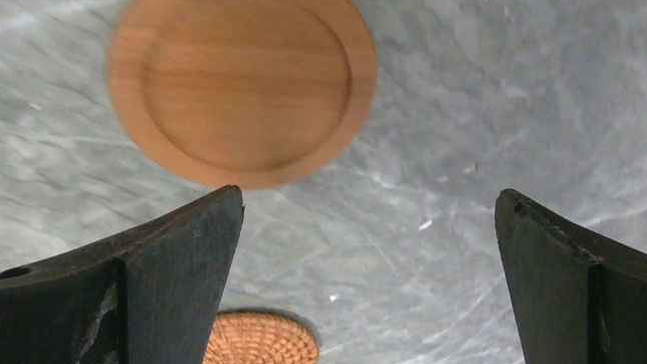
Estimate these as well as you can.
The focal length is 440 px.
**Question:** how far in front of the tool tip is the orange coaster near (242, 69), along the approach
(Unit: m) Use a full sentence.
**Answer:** Along where the gripper points, the separation between its tips and the orange coaster near (242, 69) is 0.03m.

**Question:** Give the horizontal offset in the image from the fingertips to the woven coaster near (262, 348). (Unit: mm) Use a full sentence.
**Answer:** Measured sideways from the fingers, the position of the woven coaster near (262, 348) is 62mm left.

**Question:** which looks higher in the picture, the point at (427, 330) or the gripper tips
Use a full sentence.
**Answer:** In the picture, the gripper tips appear higher than the point at (427, 330).

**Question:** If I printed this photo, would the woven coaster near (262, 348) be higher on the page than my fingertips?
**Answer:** No.

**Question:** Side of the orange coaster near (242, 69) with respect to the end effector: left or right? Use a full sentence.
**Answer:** To center on the orange coaster near (242, 69), the arm must translate left.

